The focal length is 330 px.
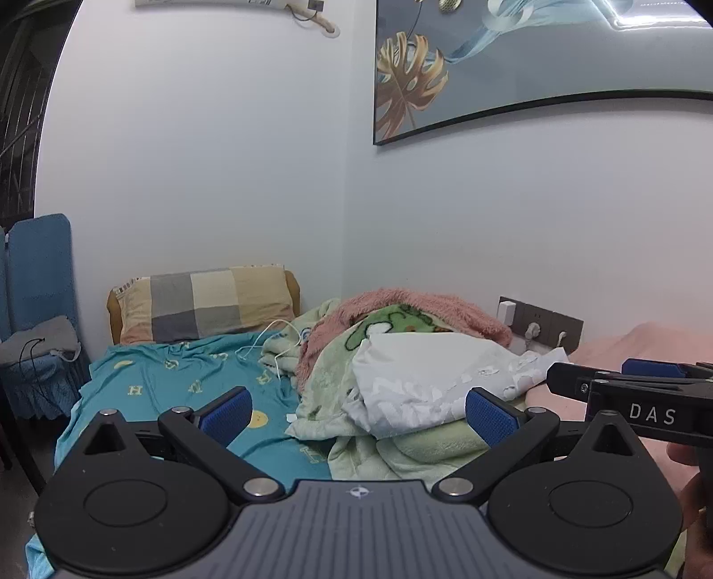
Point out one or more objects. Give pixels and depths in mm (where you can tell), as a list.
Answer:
- blue chair [40,285]
- white cable [299,340]
- teal sheet [178,383]: 776 mm
- checked pillow [205,303]: 1149 mm
- crumpled white garment [428,379]

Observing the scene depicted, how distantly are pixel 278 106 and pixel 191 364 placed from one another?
1.254m

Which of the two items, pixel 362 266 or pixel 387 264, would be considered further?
pixel 362 266

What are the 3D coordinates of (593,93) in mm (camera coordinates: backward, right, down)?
(-482, 528, -493)

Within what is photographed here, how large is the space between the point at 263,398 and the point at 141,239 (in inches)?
39.07

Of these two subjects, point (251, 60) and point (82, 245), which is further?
point (251, 60)

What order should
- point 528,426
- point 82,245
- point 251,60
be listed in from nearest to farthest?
point 528,426
point 82,245
point 251,60

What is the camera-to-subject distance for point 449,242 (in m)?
1.032

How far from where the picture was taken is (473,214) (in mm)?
929

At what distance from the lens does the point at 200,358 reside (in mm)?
925

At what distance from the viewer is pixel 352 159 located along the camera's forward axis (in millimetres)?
1509

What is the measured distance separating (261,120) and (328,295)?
0.956 metres

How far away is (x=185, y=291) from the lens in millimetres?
1141

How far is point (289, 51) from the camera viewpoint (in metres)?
1.294

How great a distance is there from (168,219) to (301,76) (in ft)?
3.187

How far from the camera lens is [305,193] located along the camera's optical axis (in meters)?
1.540

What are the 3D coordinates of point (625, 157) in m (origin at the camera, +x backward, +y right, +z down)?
(-0.489, 0.579, -0.336)

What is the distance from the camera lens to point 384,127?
121.4cm
